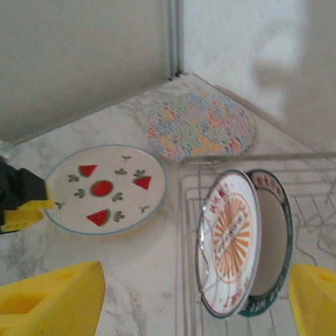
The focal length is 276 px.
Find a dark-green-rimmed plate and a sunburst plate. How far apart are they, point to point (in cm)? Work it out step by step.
Dark-green-rimmed plate: at (273, 238), depth ≈ 30.9 cm
Sunburst plate: at (227, 241), depth ≈ 35.6 cm
Difference in the image plane ≈ 4.9 cm
Depth difference = 35.6 - 30.9 = 4.7 cm
Total distance = sqrt(difference in the image plane^2 + depth difference^2) = sqrt(4.9^2 + 4.7^2) = 6.8 cm
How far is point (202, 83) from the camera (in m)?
0.778
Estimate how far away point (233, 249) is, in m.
0.337
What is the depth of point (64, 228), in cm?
40.0
